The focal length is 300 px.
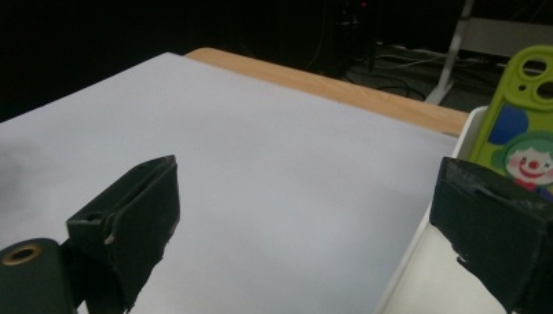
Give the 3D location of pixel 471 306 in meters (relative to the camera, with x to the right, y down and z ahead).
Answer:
(0.137, 0.105, 0.210)

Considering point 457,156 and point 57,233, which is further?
point 57,233

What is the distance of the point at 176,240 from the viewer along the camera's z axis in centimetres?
27.0

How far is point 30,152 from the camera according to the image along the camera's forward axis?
1.256 ft

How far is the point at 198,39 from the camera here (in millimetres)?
1472

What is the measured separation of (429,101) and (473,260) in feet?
5.358

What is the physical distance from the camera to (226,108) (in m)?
0.437

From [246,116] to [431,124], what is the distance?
0.253 m

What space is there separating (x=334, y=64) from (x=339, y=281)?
5.367 ft

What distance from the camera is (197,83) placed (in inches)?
19.79

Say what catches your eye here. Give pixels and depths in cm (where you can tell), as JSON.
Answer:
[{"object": "phone", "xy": [530, 145], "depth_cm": 21.3}, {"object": "tray wall", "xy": [425, 244]}]

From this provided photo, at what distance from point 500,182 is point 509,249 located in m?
0.017

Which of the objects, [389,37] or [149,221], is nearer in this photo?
[149,221]

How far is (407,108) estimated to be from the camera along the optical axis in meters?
0.444

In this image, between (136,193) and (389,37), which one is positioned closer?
(136,193)

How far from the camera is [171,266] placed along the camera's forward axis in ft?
0.820

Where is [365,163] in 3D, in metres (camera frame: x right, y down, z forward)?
(0.098, 0.007, 0.330)

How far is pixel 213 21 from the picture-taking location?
1.511m
